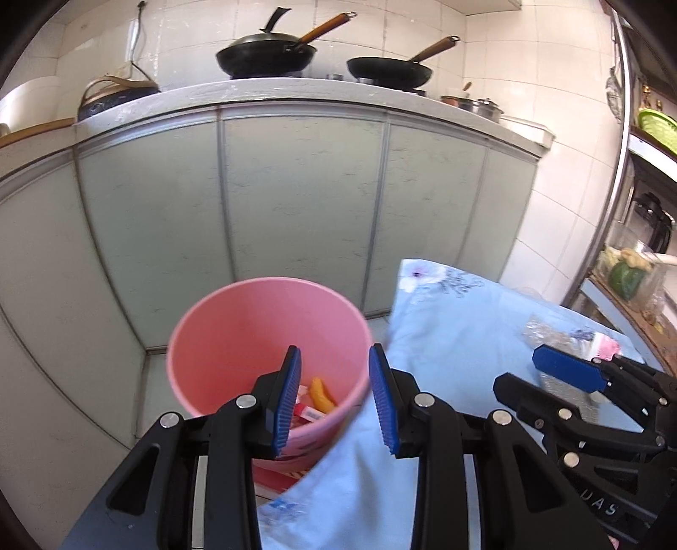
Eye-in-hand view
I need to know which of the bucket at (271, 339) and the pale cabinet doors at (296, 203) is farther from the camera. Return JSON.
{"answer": "pale cabinet doors"}
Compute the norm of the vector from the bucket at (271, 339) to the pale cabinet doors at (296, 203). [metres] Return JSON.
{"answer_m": 0.357}
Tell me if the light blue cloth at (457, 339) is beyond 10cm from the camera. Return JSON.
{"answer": true}
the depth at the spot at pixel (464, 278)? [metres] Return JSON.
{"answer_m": 0.379}
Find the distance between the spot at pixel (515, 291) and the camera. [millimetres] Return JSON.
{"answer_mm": 362}
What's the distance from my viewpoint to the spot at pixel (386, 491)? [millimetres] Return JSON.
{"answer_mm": 154}
